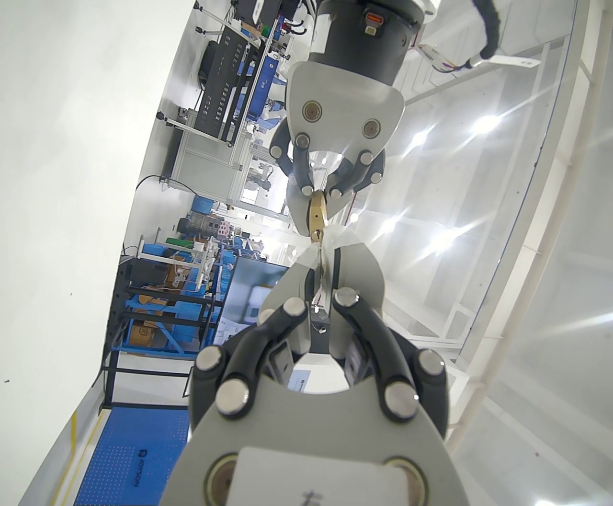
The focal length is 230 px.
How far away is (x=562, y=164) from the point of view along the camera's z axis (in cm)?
235.0

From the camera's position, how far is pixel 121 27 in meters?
0.235

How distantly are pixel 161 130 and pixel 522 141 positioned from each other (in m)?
4.146

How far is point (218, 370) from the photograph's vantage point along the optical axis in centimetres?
7.0

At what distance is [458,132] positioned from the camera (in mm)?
3579

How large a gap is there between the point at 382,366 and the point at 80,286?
470mm

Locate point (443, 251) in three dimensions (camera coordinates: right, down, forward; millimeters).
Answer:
(1947, 138, 3459)

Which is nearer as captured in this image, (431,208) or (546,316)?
(546,316)

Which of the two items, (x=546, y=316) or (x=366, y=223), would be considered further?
(x=366, y=223)

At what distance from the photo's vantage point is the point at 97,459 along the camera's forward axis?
81.25 inches

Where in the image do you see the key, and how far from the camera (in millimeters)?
(320, 280), 113 millimeters

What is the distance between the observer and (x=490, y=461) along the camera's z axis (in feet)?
8.627

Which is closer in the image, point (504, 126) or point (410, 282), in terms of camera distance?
point (504, 126)

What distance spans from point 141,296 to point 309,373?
2.257m

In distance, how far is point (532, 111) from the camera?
268.7cm

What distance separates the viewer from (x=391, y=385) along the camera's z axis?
0.061m

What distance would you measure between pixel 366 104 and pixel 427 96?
17.220ft

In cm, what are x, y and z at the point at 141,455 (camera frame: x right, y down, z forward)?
(-195.6, 239.7, 228.6)
